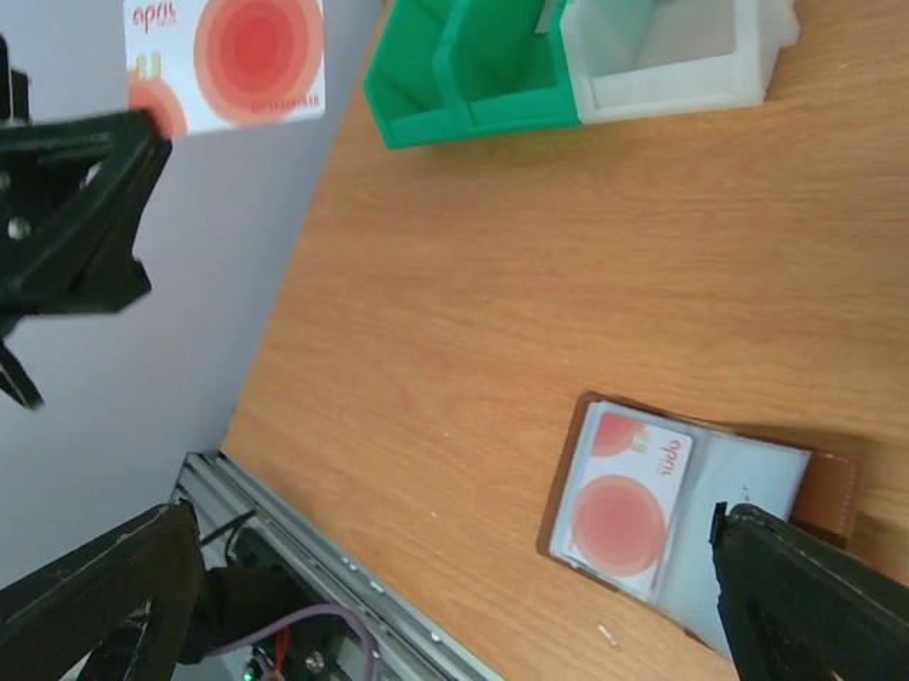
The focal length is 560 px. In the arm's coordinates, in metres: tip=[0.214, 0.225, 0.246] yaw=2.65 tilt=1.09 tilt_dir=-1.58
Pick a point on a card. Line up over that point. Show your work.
Card: pixel (213, 64)
Where the gripper would land: (804, 578)
Gap right in the image ≈ -0.083 m
Gap up in the image ≈ 0.157 m
Image right, in the arm's axes = (cos(yaw), sin(yaw)) = (cos(2.65), sin(2.65)) = (-0.882, 0.472)
Image up, in the arm's axes = (-sin(yaw), cos(yaw)) = (-0.472, -0.882)
Move = gap right * image right + gap up * image up = -0.083 * (-0.882, 0.472) + 0.157 * (-0.472, -0.882) = (-0.001, -0.178) m
Goal = tip + move = (0.214, 0.225) + (-0.001, -0.178) = (0.213, 0.047) m
Distance to move = sqrt((-0.001)^2 + (-0.178)^2) = 0.178 m
Lined up before moving (within 0.02 m)? 0.178 >= 0.02, so no
